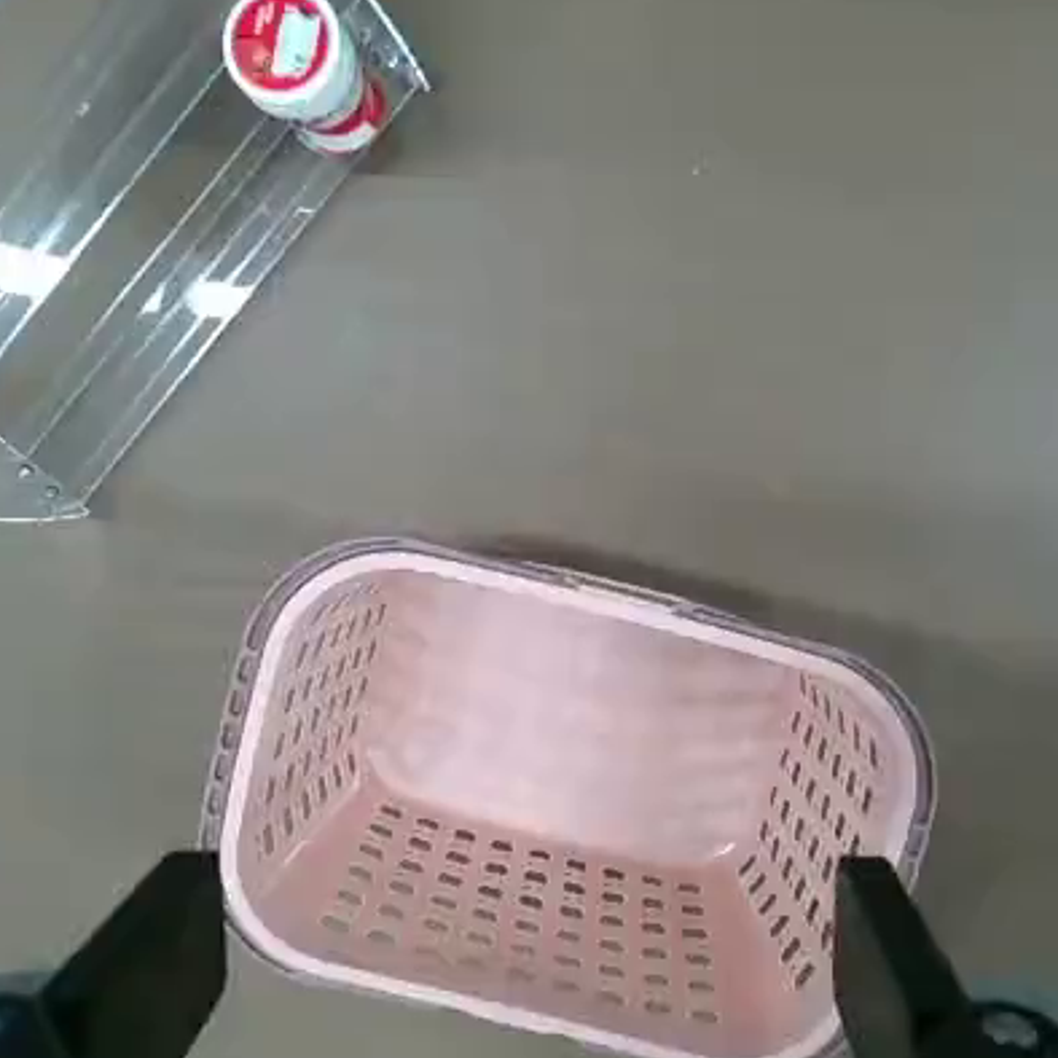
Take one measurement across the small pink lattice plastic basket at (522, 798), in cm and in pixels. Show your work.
Physical size ≈ 19.3 cm
Edges: (514, 1026), (621, 585)
Size in the image = sqrt((621 - 514)^2 + (1026 - 585)^2) = 454 px
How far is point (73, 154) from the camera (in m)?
0.578
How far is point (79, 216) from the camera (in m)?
0.582
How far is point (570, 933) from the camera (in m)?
0.523
